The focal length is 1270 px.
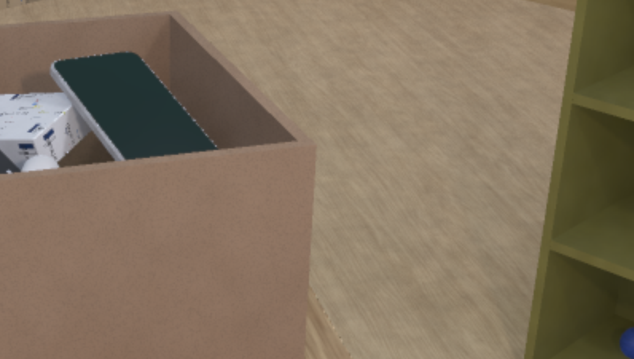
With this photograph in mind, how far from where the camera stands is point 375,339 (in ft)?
7.630

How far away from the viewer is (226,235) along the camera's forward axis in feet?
2.606

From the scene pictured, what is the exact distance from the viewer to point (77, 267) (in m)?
0.762

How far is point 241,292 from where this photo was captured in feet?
2.675

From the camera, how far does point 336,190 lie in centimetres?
291.7

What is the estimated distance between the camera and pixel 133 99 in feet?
2.942

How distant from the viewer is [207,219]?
784mm

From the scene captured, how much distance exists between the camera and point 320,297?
2.455 meters
